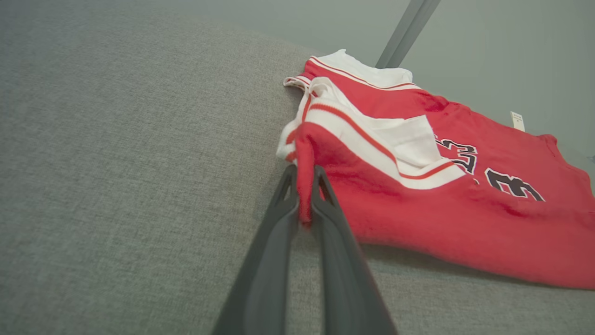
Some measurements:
Question: Estimate the camera's range to the point at x=446, y=238. (in cm)
Answer: 14.1 centimetres from the camera.

Question: camera to the point at x=243, y=49 distance pls
(in cm)
Answer: It's roughly 26.2 centimetres from the lens.

Question: What's the camera depth reading for the point at x=421, y=323 (cm)?
Answer: Somewhere near 12.4 centimetres.

Question: what is distance between the point at x=297, y=286 and the point at x=243, y=49
(in cm)
Answer: About 25.0 centimetres, straight-line.

